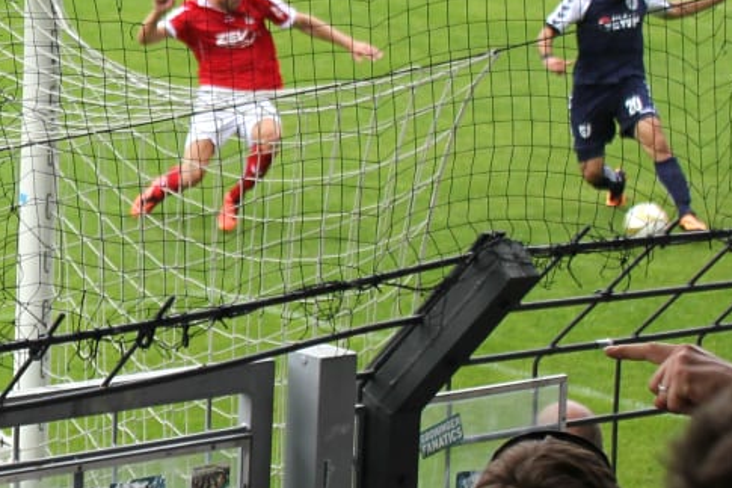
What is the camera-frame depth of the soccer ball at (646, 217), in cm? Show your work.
Opposite edges: (623, 219), (669, 219)
Real span parallel to the image plane ≈ 24.1 cm
Apparent span = 669 - 623 = 46 px
Focal length ≈ 3320 px
Distance = focal length × real span / apparent span = 3320 × 24.1 / 46 = 1739.4 cm
